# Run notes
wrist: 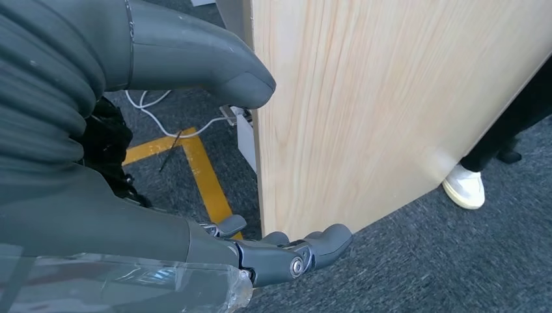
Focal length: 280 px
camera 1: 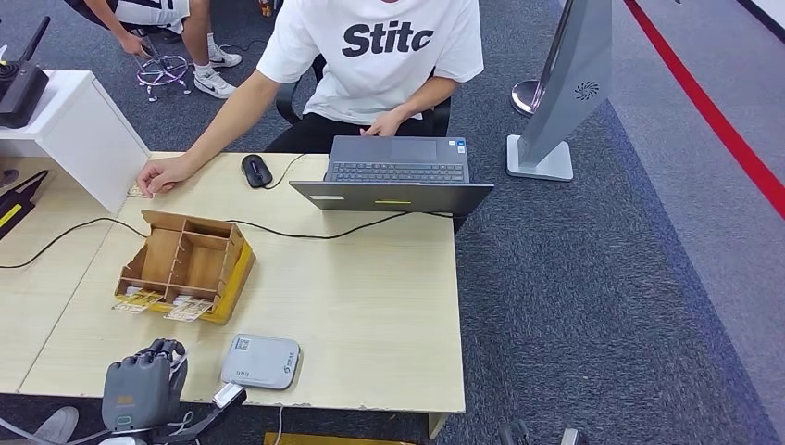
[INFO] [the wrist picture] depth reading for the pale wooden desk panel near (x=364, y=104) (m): 0.324
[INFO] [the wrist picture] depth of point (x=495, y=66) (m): 0.422
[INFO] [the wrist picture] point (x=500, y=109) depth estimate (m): 0.585
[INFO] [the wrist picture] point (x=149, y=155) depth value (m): 0.884
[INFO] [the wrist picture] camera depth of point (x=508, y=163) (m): 0.876
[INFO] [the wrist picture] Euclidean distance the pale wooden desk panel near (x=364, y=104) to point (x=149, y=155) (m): 0.753
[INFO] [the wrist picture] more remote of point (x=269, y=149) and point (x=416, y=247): point (x=416, y=247)
